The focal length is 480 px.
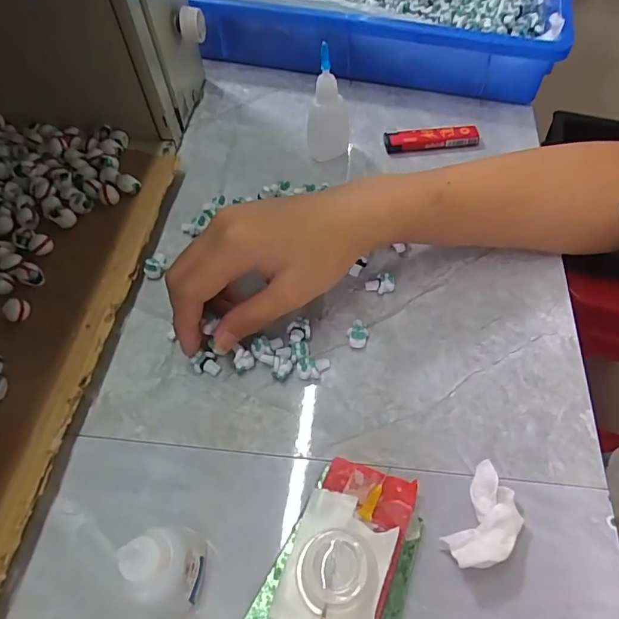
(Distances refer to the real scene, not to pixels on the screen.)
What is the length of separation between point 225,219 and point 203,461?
132 mm

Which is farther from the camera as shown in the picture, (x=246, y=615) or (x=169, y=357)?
(x=169, y=357)

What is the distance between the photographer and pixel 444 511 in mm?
243

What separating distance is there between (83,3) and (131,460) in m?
0.290

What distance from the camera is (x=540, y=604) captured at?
0.721ft

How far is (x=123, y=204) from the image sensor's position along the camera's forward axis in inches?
13.96

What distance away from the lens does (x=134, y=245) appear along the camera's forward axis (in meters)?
0.335

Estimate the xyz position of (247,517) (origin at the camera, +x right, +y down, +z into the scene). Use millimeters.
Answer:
(-31, 106, 248)

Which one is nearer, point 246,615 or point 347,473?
point 246,615

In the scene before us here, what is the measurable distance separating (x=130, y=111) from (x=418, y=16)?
0.999 ft

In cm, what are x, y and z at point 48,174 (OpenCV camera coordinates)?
(-19.2, -10.0, 36.4)

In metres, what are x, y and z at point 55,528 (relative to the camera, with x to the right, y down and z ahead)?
(-0.129, 0.111, 0.253)

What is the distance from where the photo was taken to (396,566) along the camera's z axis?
0.229 meters

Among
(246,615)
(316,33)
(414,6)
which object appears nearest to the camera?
(246,615)

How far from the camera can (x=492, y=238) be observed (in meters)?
0.307

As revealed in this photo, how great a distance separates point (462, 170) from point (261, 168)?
169 mm

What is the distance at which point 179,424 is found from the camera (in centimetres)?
27.8

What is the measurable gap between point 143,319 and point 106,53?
0.195 meters

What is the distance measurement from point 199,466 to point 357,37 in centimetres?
36.5

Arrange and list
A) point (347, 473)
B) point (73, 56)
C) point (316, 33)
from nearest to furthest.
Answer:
point (347, 473) → point (73, 56) → point (316, 33)

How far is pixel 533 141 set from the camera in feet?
1.358

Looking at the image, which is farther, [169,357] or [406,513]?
[169,357]

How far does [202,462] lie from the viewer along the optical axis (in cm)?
26.5
